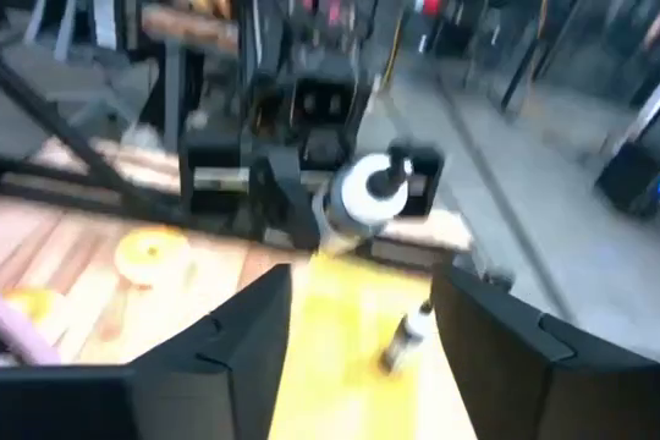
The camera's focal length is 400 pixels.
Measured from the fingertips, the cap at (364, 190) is 72 millimetres away.
